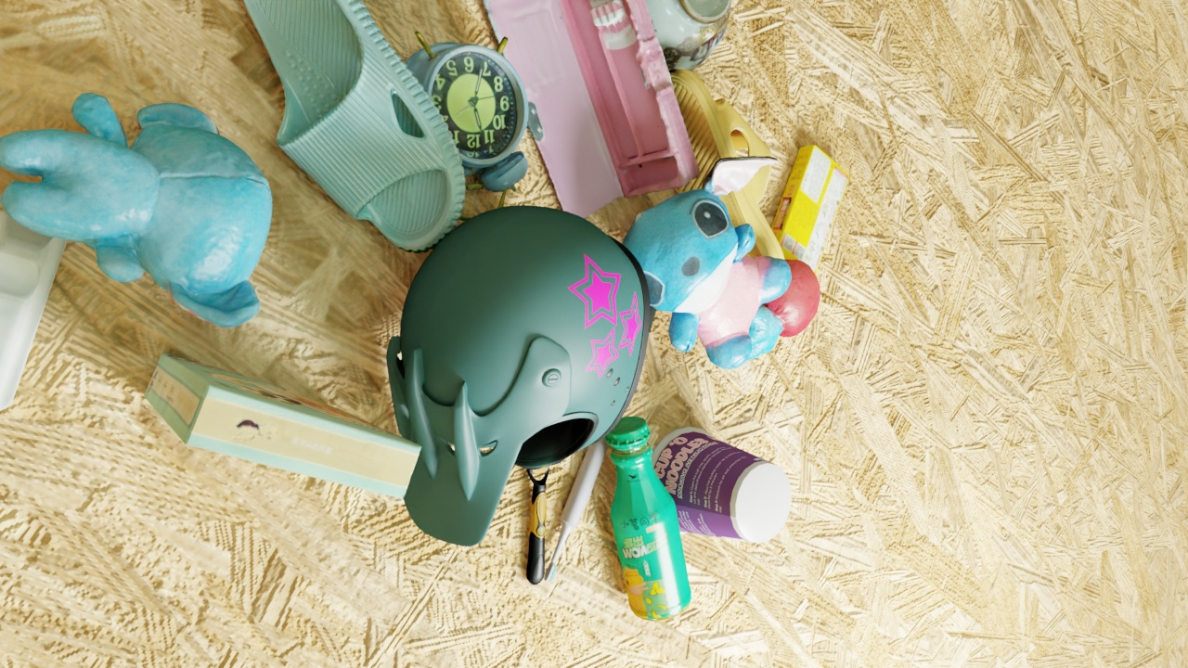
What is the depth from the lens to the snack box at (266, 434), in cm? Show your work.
Edges: (146, 390), (413, 471)
Actual span across the view ≈ 19.7 cm
Span in the image = √((413 − 146)² + (471 − 390)²) = 279 px
Focal length ≈ 850 px
Depth = focal length × actual span ÷ span in the image = 850 × 19.7 ÷ 279 = 60.0 cm
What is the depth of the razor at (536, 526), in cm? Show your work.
Edges: (532, 470), (532, 584)
Actual span across the view ≈ 11.2 cm
Span in the image = 584 − 470 = 114 px
Depth = focal length × actual span ÷ span in the image = 850 × 11.2 ÷ 114 = 83.5 cm
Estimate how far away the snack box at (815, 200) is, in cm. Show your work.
Edges: (824, 151), (786, 259)
Actual span across the view ≈ 13.8 cm
Span in the image = √((824 − 786)² + (259 − 151)²) = 114 px
Depth = focal length × actual span ÷ span in the image = 850 × 13.8 ÷ 114 = 102.9 cm
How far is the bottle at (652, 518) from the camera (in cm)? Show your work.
Edges: (627, 416), (662, 619)
Actual span across the view ≈ 21.2 cm
Span in the image = √((662 − 627)² + (619 − 416)²) = 206 px
Depth = focal length × actual span ÷ span in the image = 850 × 21.2 ÷ 206 = 87.5 cm
